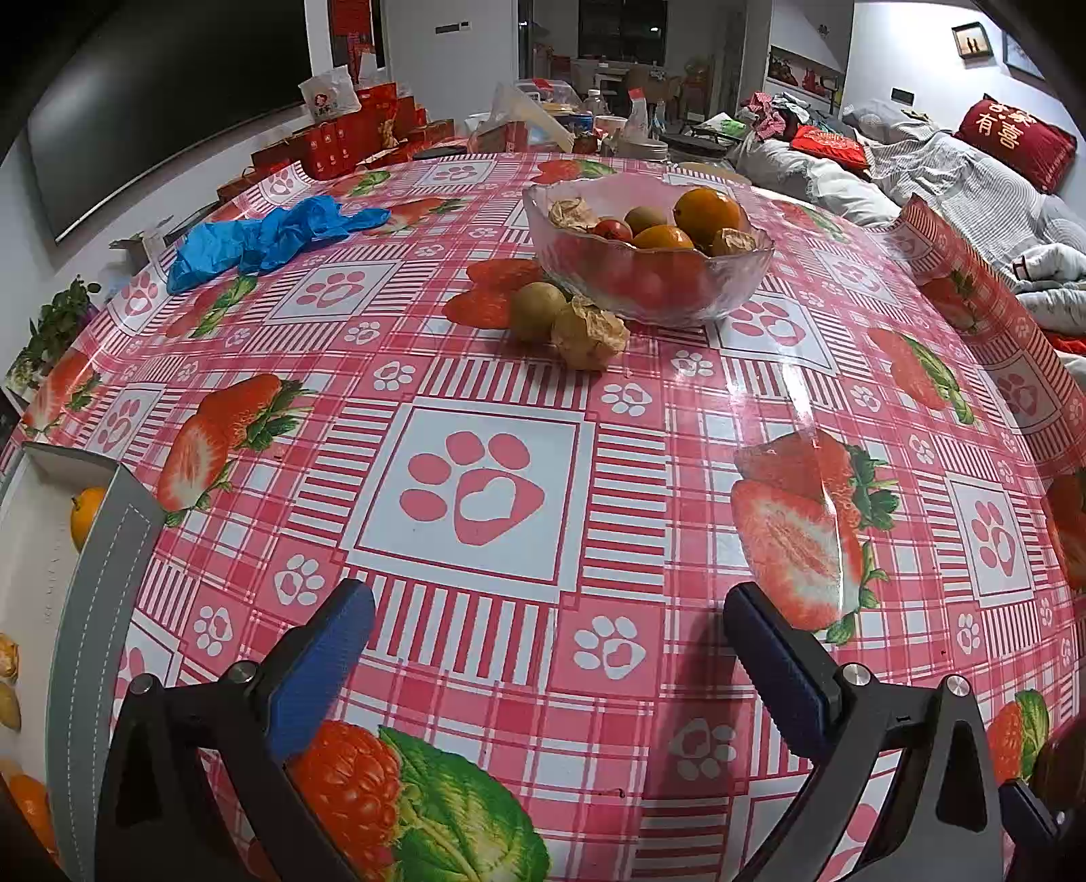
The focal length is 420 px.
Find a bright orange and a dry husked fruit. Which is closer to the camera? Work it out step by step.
Bright orange: pixel (658, 237), depth ~ 17.7 cm
Dry husked fruit: pixel (590, 335), depth ~ 15.0 cm
Comparison: 15.0 < 17.7
Answer: dry husked fruit
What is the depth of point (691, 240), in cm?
18.0
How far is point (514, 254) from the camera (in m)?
0.235
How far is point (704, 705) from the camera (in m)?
0.095
